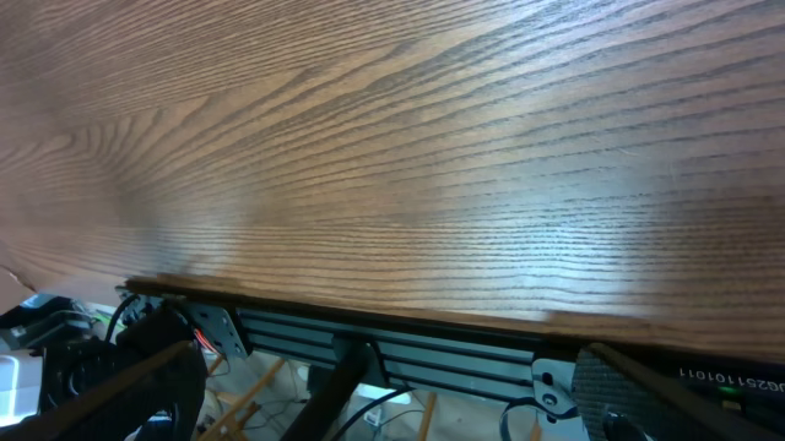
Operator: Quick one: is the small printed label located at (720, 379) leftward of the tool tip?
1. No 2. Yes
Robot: 1
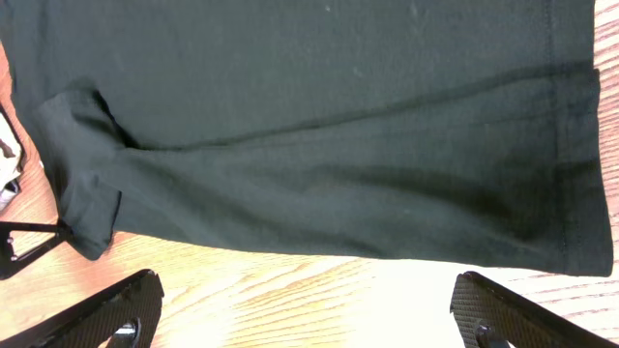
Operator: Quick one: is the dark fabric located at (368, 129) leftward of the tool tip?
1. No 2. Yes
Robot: 1
